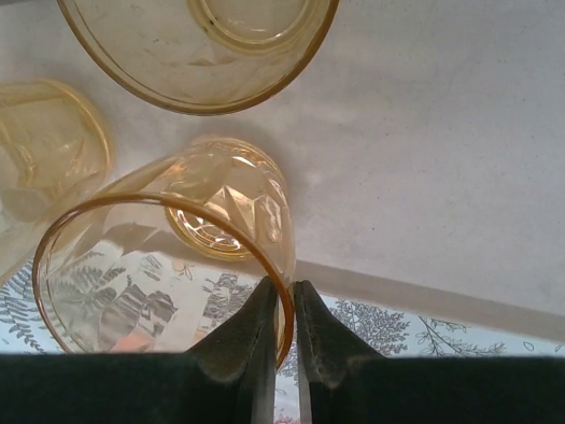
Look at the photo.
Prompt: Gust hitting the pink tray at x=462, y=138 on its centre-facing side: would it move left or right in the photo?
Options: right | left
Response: right

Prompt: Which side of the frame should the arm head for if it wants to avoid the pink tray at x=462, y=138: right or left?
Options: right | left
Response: left

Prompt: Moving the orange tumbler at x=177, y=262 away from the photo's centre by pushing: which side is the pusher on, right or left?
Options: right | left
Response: right

